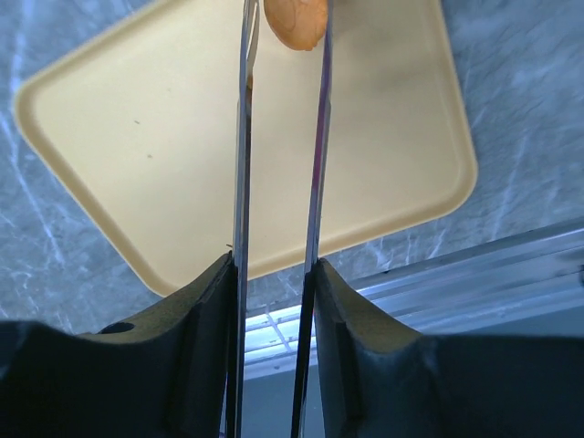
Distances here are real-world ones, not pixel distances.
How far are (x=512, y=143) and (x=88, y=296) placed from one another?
0.419 m

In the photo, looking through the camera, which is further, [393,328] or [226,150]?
[226,150]

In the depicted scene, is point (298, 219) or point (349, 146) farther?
point (298, 219)

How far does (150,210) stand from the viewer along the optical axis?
1.025 ft

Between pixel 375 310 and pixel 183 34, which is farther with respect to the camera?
pixel 183 34

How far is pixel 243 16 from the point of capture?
9.14 inches

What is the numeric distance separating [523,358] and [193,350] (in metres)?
0.064

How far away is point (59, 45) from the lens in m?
0.251

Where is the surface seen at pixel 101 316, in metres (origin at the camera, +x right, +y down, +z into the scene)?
(-0.209, 0.105, 0.391)

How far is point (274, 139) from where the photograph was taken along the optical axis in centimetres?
27.3

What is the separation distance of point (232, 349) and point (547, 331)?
0.366 m

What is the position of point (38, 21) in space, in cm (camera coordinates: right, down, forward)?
(-17.5, -13.8, 24.5)

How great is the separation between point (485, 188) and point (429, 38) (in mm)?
126

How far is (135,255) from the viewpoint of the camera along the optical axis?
0.336 m

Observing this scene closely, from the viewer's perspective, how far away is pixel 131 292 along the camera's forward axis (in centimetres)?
36.9

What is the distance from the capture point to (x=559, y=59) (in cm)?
23.5

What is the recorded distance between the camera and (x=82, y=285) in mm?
368

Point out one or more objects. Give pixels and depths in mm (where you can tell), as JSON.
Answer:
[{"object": "tray", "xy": [137, 137], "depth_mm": 280}, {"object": "tan-orange cookie", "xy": [295, 23]}]
